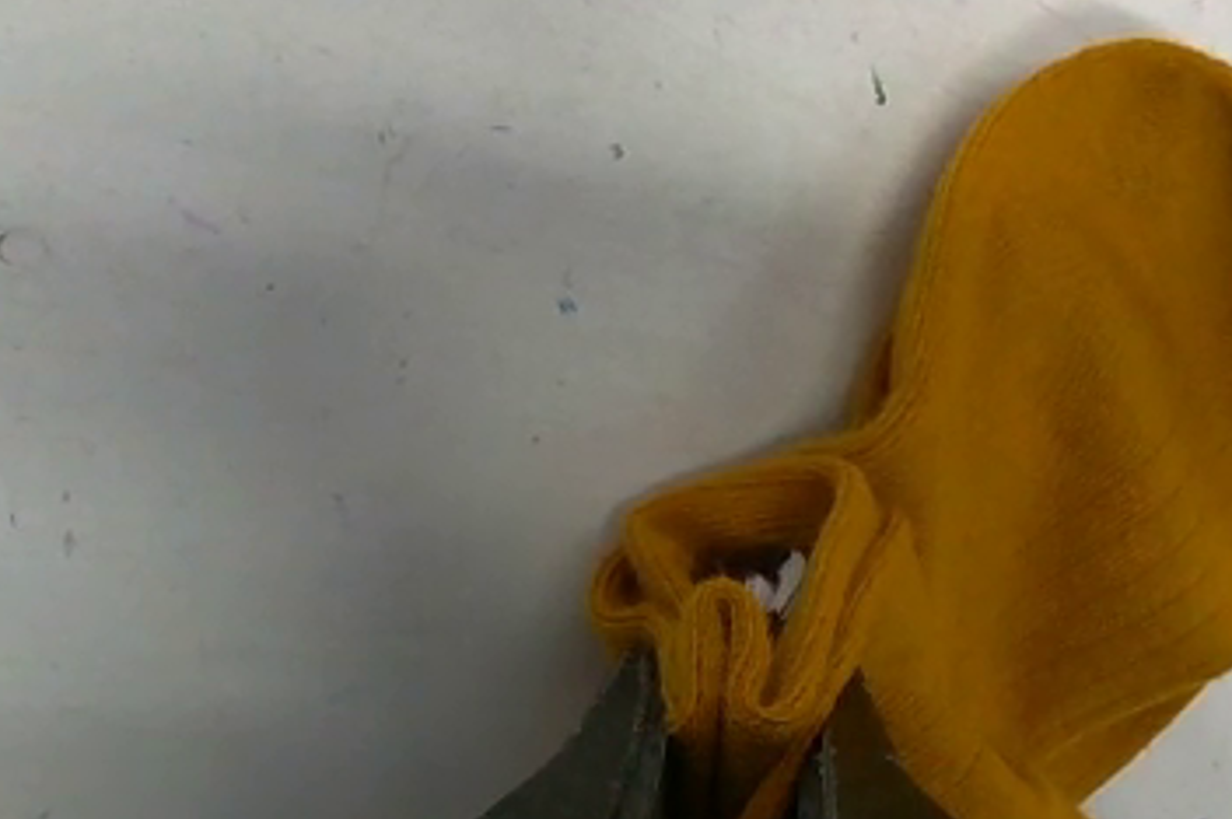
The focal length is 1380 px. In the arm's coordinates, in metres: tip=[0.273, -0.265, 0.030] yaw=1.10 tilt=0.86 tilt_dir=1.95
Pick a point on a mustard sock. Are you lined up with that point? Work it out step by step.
Mustard sock: pixel (1160, 348)
Going straight down, the gripper lands at: (659, 632)
Error right in the image ≈ 0.065 m
Error up in the image ≈ 0.031 m
Image right, in the arm's axes = (cos(yaw), sin(yaw)) = (cos(1.10), sin(1.10)) = (0.454, 0.891)
Image up, in the arm's axes = (-sin(yaw), cos(yaw)) = (-0.891, 0.454)
Move = error right × image right + error up × image up = 0.065 × (0.454, 0.891) + 0.031 × (-0.891, 0.454) = (0.002, 0.072) m
Target = tip + move = (0.273, -0.265) + (0.002, 0.072) = (0.275, -0.193) m
Length of the move = √(0.002² + 0.072²) = 0.072 m
Lined up (within 0.02 m)? 0.072 ≥ 0.02, so no
